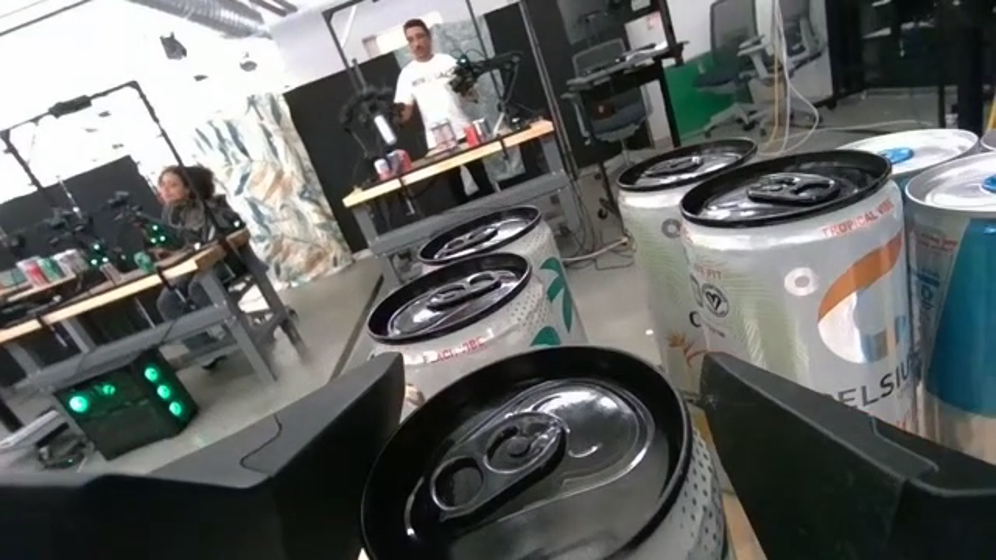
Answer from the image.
Moving rightward in the image from the silver can @ 914,150, is the gripper heading away from or toward the white can @ 509,231?

Away from

Is the tall can @ 794,220 lost if only the left half of the frame is kept?

Yes

If the two objects switched spots, which would shift left in the camera's view, the white can @ 509,231 or the silver can @ 914,150?

The silver can

